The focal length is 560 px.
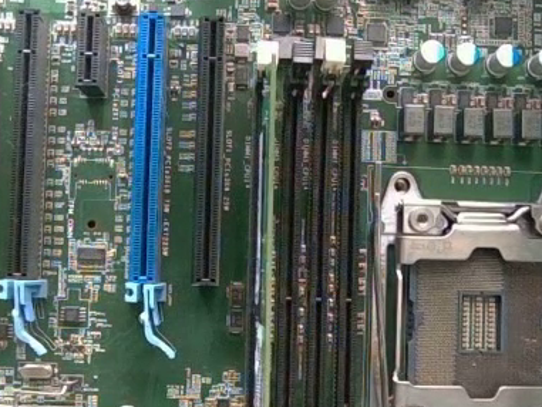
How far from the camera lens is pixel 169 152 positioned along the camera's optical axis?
0.196 metres

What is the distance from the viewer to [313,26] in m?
0.206

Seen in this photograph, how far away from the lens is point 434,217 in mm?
195

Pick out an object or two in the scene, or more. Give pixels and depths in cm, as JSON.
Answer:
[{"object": "ram", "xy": [259, 272], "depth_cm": 18.8}, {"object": "socket", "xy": [484, 313], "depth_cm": 19.4}]

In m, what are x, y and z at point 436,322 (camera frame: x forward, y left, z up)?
(0.192, -0.057, -0.041)

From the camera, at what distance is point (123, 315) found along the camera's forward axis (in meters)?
0.187

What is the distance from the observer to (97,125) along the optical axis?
0.195 m

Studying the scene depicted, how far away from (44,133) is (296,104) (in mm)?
87

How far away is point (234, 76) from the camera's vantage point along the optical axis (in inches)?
7.92

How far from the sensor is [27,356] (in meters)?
0.183

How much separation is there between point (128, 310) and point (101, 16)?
0.326 feet

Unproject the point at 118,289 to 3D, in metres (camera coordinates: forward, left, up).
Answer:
(0.188, 0.052, -0.029)

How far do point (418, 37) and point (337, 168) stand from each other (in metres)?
0.056

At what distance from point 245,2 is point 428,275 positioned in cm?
11.5

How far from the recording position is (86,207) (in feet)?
0.628
